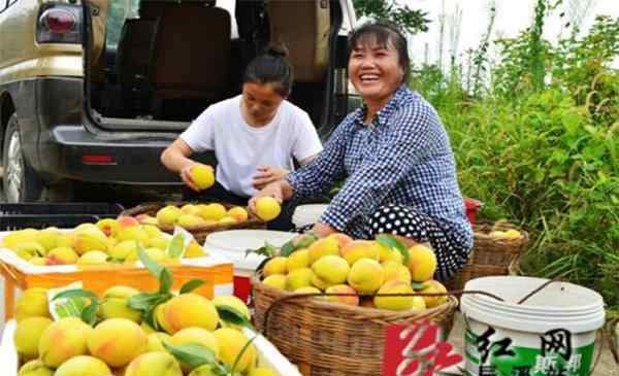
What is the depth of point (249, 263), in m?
2.332
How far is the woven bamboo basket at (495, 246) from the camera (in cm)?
341.4
